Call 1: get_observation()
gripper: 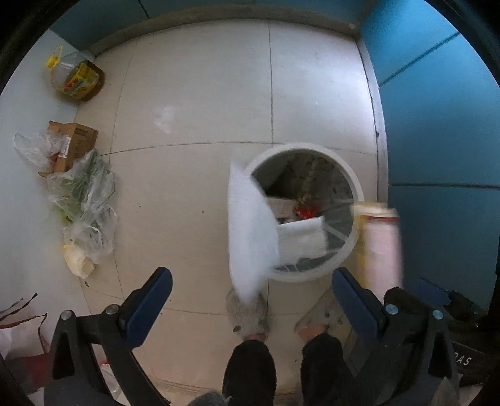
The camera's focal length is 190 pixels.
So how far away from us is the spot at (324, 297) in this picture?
60.8 centimetres
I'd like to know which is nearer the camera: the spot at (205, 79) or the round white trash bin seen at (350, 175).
The round white trash bin seen at (350, 175)
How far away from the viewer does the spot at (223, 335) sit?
62.7 centimetres
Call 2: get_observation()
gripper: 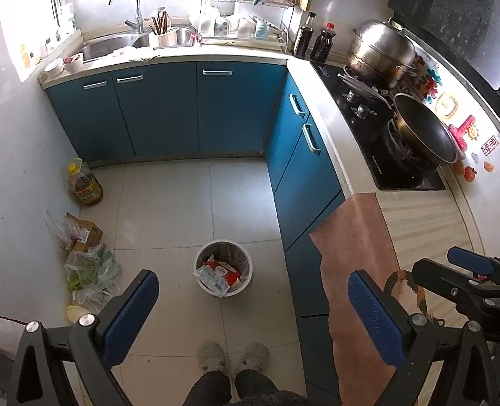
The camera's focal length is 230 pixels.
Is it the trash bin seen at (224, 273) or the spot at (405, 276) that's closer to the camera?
The spot at (405, 276)
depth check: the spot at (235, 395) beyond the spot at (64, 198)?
No
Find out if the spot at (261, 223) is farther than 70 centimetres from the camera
Yes
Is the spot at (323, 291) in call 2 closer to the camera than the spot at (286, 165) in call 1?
No
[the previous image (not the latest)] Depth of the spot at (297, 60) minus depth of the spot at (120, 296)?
-9.2 centimetres
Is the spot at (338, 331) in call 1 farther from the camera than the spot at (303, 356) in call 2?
No
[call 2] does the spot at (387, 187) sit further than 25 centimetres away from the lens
Yes
